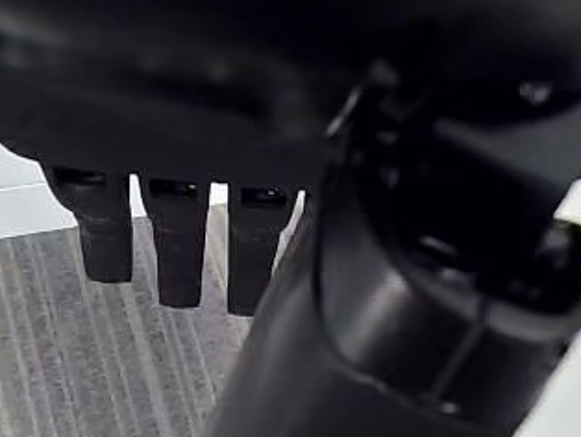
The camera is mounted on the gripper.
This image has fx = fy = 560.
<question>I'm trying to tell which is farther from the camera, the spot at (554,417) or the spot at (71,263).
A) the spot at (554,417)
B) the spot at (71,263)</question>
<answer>B)</answer>
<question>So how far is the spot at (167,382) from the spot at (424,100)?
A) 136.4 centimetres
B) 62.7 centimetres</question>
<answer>B)</answer>
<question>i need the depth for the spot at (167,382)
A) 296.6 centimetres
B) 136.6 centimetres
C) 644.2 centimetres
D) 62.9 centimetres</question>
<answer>D)</answer>
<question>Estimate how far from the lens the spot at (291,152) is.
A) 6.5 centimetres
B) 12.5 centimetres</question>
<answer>A)</answer>
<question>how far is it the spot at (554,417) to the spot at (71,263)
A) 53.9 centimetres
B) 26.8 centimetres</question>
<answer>A)</answer>
